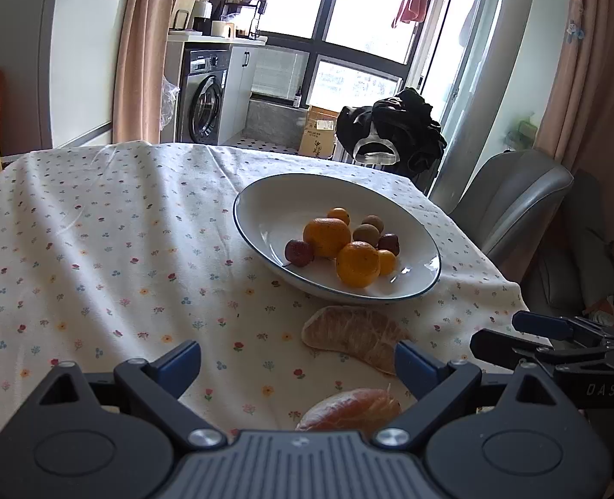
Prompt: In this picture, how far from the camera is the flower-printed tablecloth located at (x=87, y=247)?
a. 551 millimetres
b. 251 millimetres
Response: b. 251 millimetres

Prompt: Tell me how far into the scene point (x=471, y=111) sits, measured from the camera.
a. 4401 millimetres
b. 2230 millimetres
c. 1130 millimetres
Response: c. 1130 millimetres

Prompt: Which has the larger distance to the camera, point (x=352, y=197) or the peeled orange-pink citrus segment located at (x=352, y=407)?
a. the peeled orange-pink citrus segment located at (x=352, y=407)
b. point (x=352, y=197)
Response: b. point (x=352, y=197)

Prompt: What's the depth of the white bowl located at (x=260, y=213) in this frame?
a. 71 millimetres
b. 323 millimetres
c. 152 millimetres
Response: b. 323 millimetres

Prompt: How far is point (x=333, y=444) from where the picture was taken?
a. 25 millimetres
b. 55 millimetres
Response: b. 55 millimetres

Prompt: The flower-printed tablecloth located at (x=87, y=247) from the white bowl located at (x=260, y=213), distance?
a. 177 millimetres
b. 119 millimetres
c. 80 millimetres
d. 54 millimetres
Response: a. 177 millimetres

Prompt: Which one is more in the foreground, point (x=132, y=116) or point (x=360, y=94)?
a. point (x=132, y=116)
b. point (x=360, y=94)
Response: a. point (x=132, y=116)

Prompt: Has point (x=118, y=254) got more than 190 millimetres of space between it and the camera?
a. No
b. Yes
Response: b. Yes

